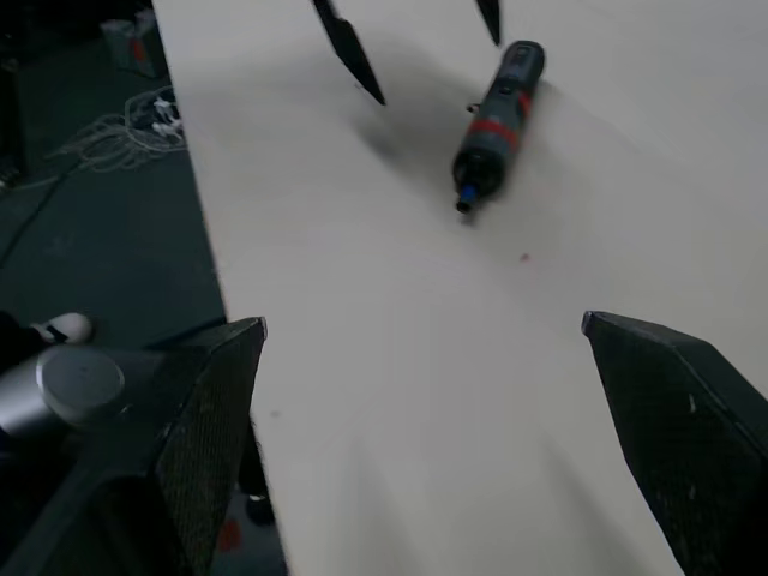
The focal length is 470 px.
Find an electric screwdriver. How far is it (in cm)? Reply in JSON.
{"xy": [492, 141], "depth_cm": 27.0}
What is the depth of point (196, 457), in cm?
6.7
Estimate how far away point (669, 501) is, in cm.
7.3
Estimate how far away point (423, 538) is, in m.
0.177
